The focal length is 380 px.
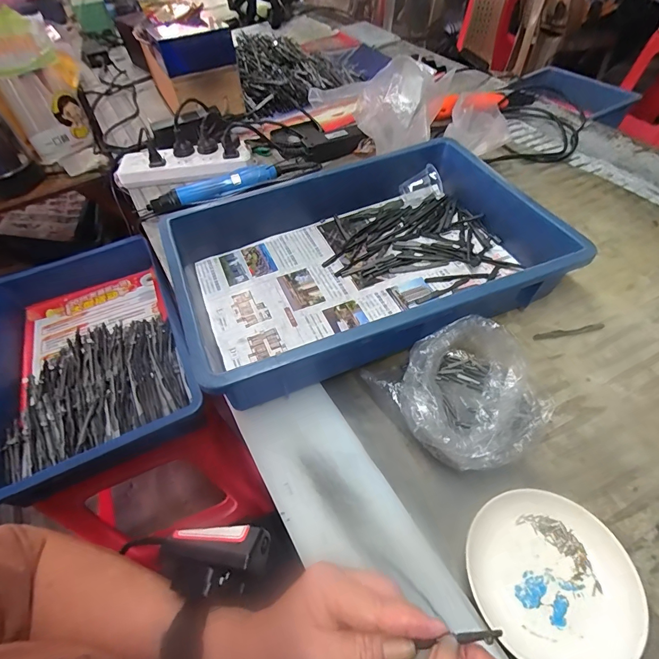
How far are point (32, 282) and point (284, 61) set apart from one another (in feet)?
2.337

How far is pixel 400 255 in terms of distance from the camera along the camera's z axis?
513mm

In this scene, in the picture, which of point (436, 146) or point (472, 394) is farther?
point (436, 146)

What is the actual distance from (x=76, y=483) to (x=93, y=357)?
0.180m

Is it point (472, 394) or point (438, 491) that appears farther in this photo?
point (472, 394)

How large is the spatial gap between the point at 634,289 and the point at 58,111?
1184 mm

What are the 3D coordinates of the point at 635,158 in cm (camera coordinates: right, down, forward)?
(50.5, -28.2, 63.3)

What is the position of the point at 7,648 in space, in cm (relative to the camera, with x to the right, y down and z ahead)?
(-17.3, 17.2, 20.7)

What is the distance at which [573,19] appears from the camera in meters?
1.606

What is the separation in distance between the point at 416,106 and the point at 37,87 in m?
0.889

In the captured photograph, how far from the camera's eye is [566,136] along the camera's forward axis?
68.2 cm

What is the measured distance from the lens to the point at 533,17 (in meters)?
1.243

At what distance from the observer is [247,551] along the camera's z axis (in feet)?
0.835

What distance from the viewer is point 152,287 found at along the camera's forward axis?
76.3 cm

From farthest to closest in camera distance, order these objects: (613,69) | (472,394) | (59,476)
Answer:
(613,69)
(59,476)
(472,394)

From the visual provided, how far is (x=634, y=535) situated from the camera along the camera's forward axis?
313mm

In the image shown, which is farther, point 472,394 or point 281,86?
point 281,86

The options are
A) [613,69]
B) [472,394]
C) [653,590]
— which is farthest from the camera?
[613,69]

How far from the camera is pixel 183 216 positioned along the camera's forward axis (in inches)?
19.44

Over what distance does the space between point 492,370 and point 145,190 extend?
630mm

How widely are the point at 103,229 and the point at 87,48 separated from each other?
55.9 cm

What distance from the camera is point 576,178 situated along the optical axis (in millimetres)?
610

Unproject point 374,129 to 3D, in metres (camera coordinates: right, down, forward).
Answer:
(0.073, -0.327, 0.629)
